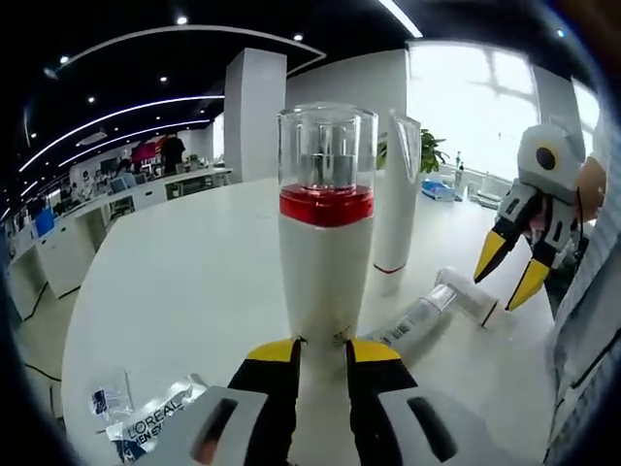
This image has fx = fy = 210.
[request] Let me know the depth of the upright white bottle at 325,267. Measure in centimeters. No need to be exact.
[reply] 9 centimeters
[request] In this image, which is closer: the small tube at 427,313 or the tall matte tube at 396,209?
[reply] the small tube
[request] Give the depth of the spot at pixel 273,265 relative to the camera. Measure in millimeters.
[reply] 272 millimeters
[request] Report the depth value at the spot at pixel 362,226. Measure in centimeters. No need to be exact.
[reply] 9 centimeters
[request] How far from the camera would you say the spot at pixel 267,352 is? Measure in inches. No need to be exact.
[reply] 3 inches
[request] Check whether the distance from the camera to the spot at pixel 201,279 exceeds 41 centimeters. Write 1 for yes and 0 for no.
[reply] 0
